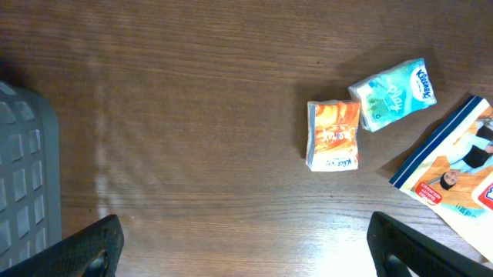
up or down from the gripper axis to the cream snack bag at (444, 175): Down.
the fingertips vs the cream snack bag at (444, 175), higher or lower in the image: Lower.
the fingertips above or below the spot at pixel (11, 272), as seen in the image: Above.
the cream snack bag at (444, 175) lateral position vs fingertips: 22.0cm right.
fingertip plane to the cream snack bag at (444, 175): 15.9cm.
